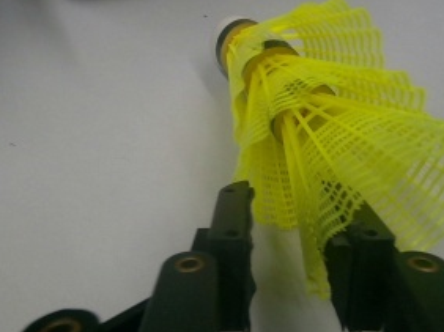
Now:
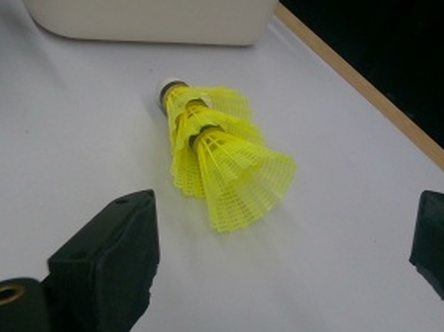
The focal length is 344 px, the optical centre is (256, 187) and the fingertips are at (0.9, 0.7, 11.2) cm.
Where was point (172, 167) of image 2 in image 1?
[240, 170]
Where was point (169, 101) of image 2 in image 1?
[230, 54]
